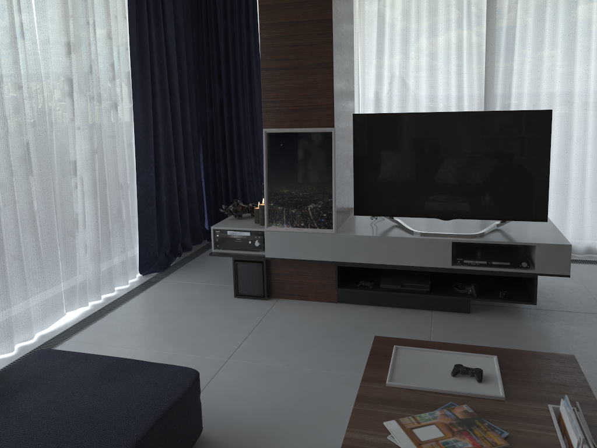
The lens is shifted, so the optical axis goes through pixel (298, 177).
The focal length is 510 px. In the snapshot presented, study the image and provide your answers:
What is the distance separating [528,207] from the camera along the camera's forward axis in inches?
128

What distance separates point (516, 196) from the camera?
327cm

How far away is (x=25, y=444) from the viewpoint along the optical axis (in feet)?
5.33

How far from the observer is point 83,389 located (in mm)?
1953

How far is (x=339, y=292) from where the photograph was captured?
353 cm

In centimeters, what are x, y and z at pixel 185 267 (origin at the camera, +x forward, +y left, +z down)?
(443, 98, 77)

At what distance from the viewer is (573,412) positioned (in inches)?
62.5

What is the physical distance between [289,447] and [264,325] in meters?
1.18

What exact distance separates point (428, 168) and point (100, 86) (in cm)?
241

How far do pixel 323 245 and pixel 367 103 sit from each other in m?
1.82

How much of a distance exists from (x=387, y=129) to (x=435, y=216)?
662 mm

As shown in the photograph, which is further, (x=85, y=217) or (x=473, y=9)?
(x=473, y=9)

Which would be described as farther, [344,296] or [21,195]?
[344,296]

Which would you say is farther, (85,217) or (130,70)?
(130,70)

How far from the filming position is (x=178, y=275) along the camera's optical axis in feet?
13.8

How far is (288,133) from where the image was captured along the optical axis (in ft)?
11.3

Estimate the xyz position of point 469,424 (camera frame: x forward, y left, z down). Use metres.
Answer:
(1.62, -0.54, 0.78)

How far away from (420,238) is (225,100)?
8.42ft

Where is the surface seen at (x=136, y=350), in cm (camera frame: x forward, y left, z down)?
(293, 93, 98)

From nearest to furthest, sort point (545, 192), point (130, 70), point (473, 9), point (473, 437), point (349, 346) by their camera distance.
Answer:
point (473, 437) < point (349, 346) < point (545, 192) < point (130, 70) < point (473, 9)

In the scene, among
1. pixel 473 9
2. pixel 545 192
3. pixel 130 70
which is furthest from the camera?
pixel 473 9

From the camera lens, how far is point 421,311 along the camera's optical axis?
3369 mm

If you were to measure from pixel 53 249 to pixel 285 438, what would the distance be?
1.98m
